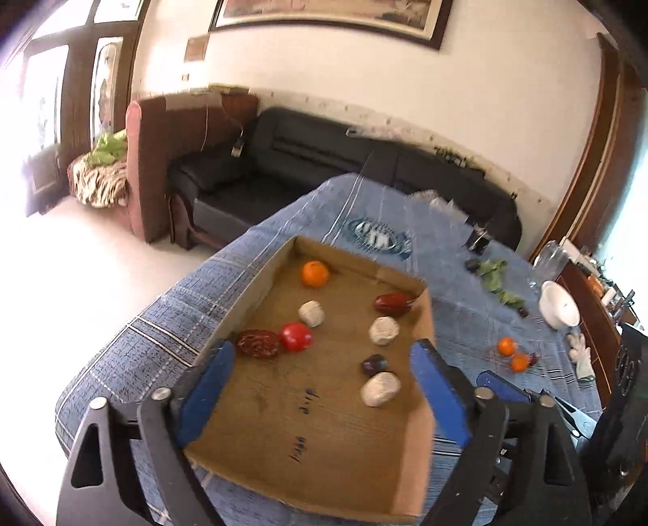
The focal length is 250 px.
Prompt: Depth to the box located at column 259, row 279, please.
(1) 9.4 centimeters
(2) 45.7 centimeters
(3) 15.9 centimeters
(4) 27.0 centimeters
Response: (4)

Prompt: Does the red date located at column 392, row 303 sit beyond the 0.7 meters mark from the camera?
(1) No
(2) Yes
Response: (1)

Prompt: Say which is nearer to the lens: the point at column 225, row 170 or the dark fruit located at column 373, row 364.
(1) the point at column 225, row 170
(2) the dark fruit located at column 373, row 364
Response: (2)

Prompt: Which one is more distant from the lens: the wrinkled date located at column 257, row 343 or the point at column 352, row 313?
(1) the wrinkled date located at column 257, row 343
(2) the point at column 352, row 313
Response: (2)

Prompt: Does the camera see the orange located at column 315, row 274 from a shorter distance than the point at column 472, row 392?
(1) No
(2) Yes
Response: (1)

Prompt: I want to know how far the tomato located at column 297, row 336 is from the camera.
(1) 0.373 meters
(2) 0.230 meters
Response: (2)

